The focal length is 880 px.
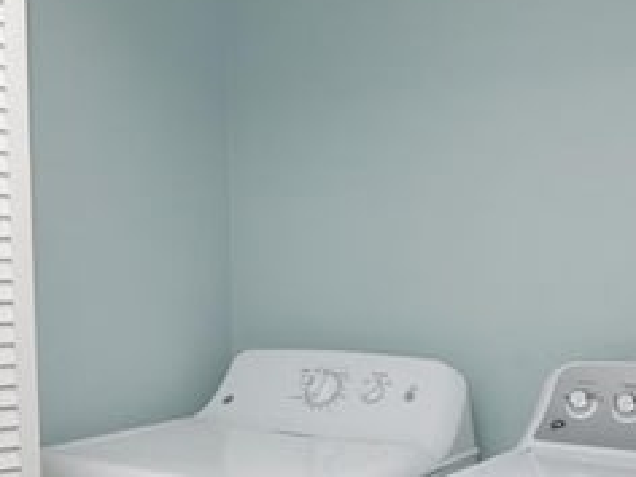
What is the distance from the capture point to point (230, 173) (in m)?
2.40

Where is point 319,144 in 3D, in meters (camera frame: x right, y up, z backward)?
(0.01, 0.23, -2.23)

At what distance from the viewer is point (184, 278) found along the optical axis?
2.25m

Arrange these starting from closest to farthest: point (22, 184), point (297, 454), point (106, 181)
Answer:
1. point (22, 184)
2. point (297, 454)
3. point (106, 181)

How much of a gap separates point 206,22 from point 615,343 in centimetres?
132

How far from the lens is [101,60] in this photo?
2.08 meters

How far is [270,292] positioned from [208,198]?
11.6 inches

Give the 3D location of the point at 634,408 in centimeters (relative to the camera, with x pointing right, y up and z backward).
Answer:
(59, -32, -157)

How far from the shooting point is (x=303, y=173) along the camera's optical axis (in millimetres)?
2260

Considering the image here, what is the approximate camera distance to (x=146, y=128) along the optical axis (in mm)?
2177

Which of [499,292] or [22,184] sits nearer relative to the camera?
[22,184]

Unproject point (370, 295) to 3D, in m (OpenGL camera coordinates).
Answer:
(0.13, -0.14, -2.14)

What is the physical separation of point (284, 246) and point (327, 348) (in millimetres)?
296

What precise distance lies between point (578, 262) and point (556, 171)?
0.20 meters

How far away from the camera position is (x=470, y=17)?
2.00m

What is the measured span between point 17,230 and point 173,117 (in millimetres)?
917

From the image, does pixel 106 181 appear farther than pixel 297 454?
Yes

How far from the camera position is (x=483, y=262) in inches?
77.5

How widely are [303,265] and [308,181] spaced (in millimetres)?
212

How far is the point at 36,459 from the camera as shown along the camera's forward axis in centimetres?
139

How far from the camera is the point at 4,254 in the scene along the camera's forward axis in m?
1.37

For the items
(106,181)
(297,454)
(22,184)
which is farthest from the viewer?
(106,181)
